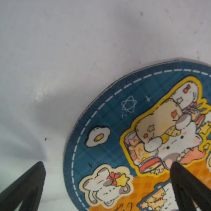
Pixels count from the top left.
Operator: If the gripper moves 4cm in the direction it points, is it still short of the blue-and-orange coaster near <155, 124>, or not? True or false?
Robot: false
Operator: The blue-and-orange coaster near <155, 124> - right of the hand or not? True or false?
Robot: true
